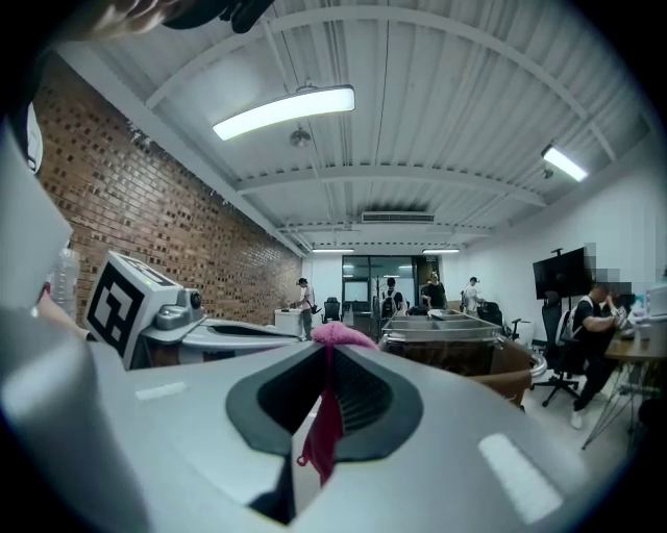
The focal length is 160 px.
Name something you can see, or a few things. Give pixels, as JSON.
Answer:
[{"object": "cart", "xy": [459, 349]}, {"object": "cloth", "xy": [325, 423]}]

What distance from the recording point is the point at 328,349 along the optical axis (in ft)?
0.34
